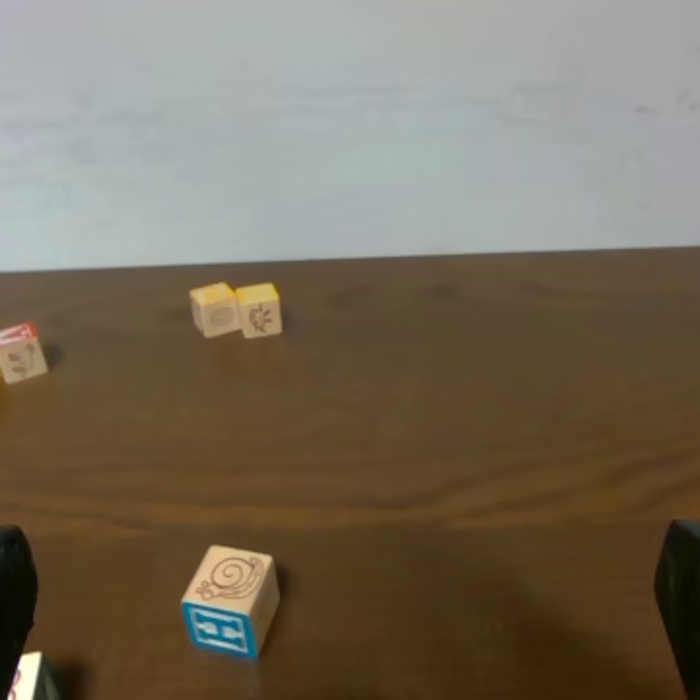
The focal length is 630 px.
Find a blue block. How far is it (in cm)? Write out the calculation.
Pixel: (218, 629)
Opposite edges: (187, 623), (254, 637)
Size in the image = √((254 − 187)² + (637 − 623)²) = 68 px
Real size ≈ 2.9 cm
Distance = focal length × real size ÷ size in the image = 630 × 2.9 ÷ 68 = 26.9 cm
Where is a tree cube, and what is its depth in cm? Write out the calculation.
Pixel: (232, 592)
Opposite edges: (221, 650), (240, 551)
Size in the image = √((240 − 221)² + (650 − 551)²) = 101 px
Real size ≈ 4.0 cm
Distance = focal length × real size ÷ size in the image = 630 × 4.0 ÷ 101 = 25.0 cm
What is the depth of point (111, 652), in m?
0.27
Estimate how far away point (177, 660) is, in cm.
26.1
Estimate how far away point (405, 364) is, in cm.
44.3
